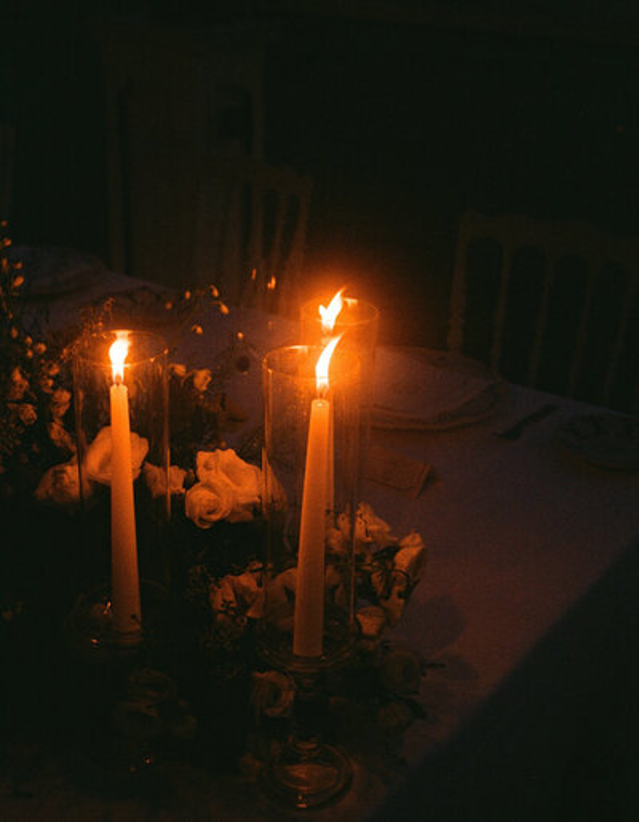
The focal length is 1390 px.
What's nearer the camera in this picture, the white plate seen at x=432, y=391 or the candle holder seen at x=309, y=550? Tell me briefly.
Looks like the candle holder.
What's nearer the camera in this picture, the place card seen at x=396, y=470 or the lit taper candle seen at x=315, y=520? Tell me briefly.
Looks like the lit taper candle.
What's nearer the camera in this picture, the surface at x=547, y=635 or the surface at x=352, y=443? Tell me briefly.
Looks like the surface at x=352, y=443.
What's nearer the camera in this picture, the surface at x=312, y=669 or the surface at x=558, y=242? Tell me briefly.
Looks like the surface at x=312, y=669.
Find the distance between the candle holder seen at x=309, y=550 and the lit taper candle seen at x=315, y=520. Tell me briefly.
It's about 0.03m.
